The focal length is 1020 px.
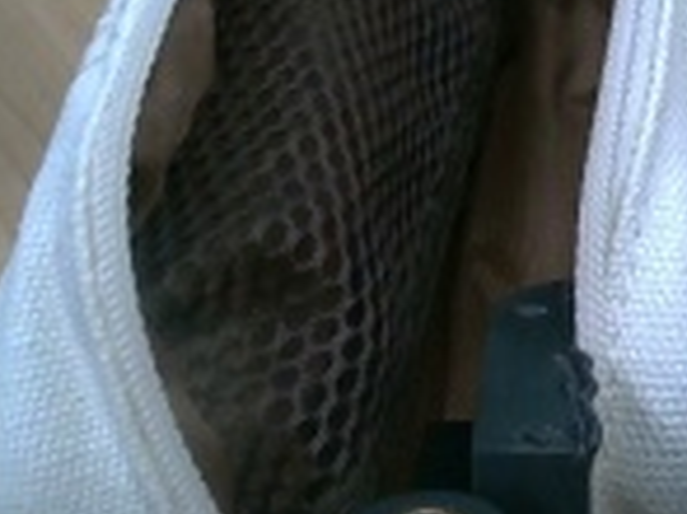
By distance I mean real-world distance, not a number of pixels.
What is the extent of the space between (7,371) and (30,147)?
0.646 feet

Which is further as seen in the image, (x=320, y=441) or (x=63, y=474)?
(x=320, y=441)

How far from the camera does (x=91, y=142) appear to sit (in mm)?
92

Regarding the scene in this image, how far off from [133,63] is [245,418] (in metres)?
0.04

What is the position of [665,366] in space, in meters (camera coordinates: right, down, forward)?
(0.028, 0.009, 0.084)

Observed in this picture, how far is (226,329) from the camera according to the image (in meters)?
0.11

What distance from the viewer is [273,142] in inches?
5.04

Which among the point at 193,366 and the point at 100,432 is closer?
the point at 100,432

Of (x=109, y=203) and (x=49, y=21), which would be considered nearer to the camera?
(x=109, y=203)

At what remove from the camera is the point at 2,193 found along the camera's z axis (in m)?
0.27

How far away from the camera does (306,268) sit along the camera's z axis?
0.12 meters

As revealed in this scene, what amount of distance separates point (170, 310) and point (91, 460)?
0.086 ft

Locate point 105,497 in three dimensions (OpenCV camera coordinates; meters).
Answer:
(-0.019, 0.020, 0.088)

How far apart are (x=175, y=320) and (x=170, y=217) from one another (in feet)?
0.05

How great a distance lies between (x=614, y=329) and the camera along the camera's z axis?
85 mm

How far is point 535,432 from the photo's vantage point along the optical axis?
7.5 centimetres

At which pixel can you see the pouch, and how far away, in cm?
(637, 217), 8.7 cm

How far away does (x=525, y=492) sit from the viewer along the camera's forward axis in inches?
2.89
